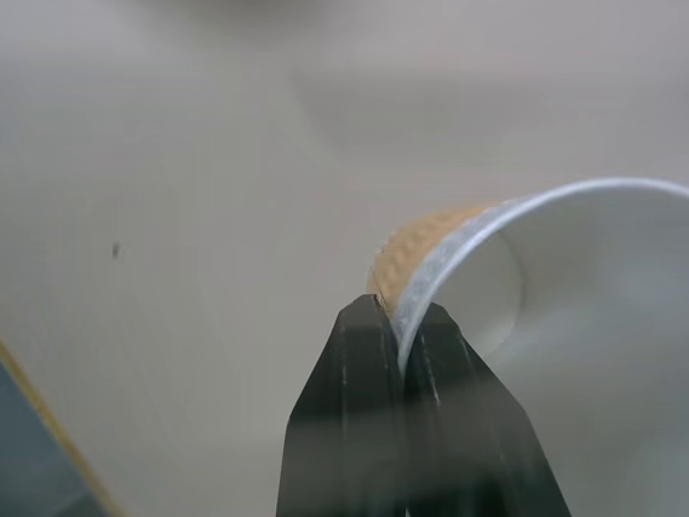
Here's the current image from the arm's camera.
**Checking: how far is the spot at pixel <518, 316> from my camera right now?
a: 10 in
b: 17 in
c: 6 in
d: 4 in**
c

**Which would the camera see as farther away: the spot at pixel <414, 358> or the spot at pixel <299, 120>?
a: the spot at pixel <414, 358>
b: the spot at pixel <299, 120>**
b

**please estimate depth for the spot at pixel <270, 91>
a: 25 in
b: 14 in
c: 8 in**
c

